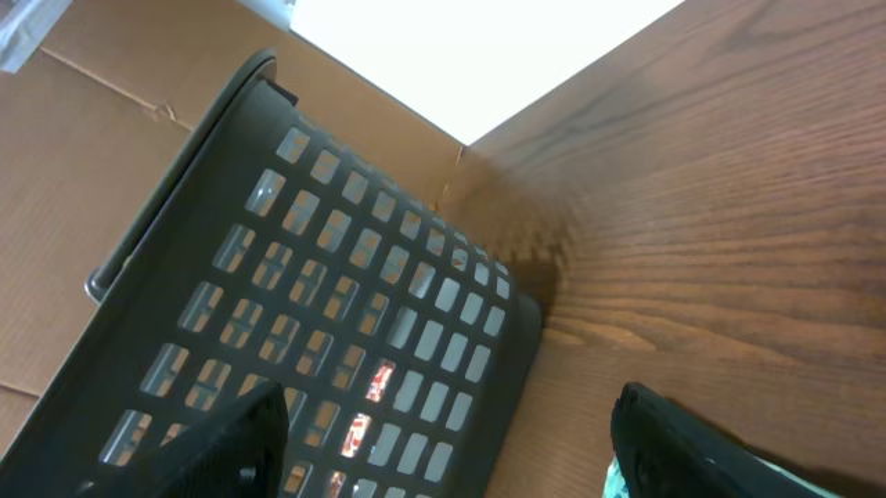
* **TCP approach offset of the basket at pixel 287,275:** 15.6 cm.
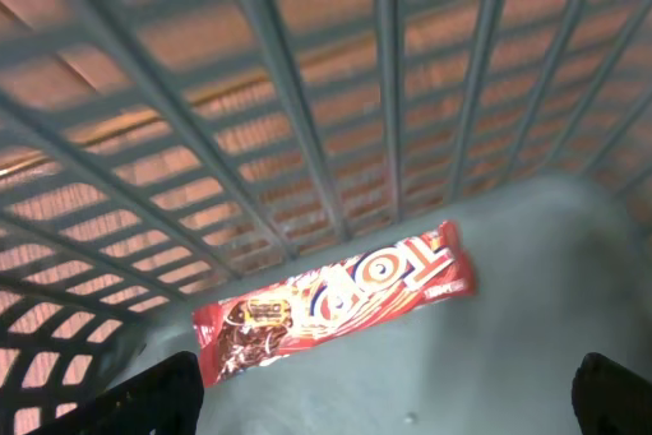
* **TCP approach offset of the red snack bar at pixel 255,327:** 12.5 cm.
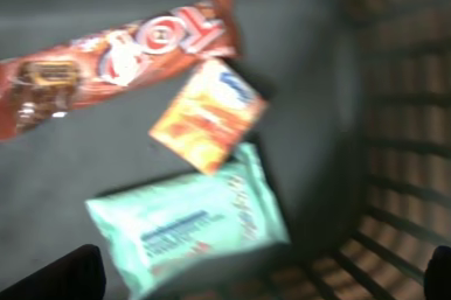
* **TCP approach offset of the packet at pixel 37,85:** 16.4 cm.
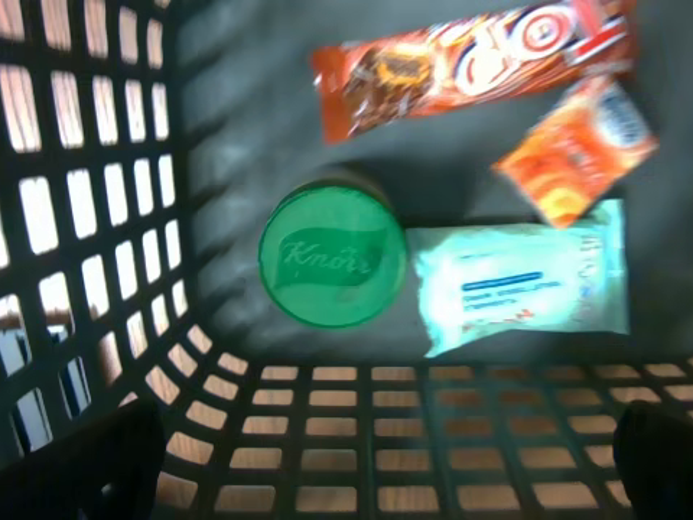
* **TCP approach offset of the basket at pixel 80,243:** 9.7 cm.
